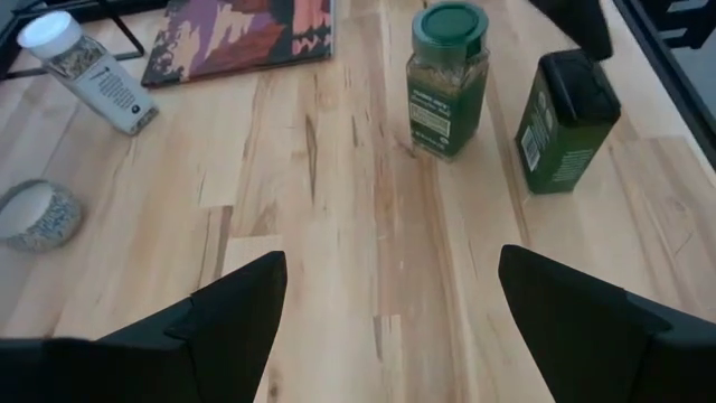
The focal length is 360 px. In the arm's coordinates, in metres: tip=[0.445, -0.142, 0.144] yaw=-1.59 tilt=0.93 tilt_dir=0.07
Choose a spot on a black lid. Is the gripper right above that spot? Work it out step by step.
Black lid: at (565, 115)
Spot straight below the gripper: (406, 358)
Error right in the image ≈ 0.100 m
Error up in the image ≈ 0.109 m
Image right, in the arm's axes = (cos(yaw), sin(yaw)) = (cos(-1.59), sin(-1.59)) = (-0.019, -1.000)
Image up, in the arm's axes = (-sin(yaw), cos(yaw)) = (1.000, -0.019)
Move = error right × image right + error up × image up = 0.100 × (-0.019, -1.000) + 0.109 × (1.000, -0.019) = (0.107, -0.102) m
Goal = tip + move = (0.445, -0.142) + (0.107, -0.102) = (0.552, -0.244) m
Distance to move = √(0.107² + (-0.102)²) = 0.148 m
Lined up (within 0.02 m)? 0.148 ≥ 0.02, so no
